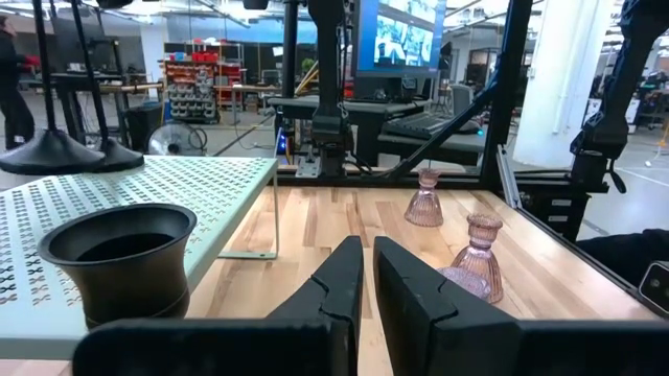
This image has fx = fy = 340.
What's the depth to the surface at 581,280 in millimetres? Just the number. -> 433
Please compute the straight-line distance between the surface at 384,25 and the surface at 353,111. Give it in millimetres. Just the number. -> 322
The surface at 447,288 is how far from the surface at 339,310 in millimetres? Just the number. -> 24
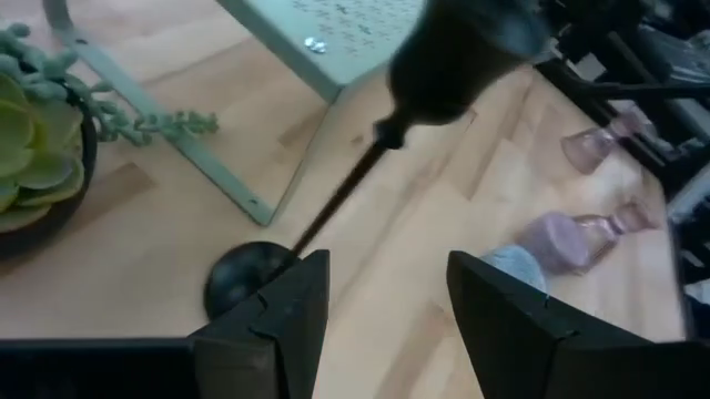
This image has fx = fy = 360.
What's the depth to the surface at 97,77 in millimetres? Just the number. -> 235
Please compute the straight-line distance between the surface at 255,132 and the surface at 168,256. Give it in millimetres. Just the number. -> 106
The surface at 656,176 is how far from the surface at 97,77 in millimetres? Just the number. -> 818
